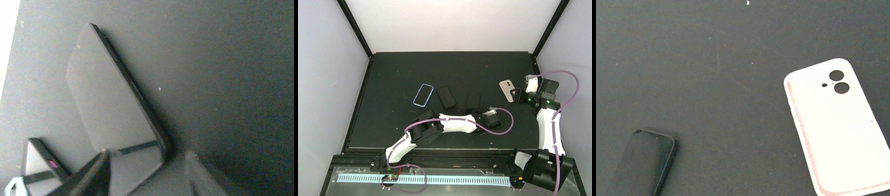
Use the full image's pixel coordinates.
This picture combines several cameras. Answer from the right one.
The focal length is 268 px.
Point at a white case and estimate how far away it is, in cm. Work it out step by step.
Position in the image: (839, 139)
Edges: (801, 143), (875, 119)
Size in the image = sqrt((875 - 801)**2 + (143 - 119)**2) = 78 px
Physical size ~ 7.7 cm
Distance from the camera = focal length * physical size / size in the image = 268 * 7.7 / 78 = 26.5 cm
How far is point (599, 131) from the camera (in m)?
0.385
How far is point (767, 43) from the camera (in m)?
0.353
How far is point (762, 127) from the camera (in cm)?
30.8
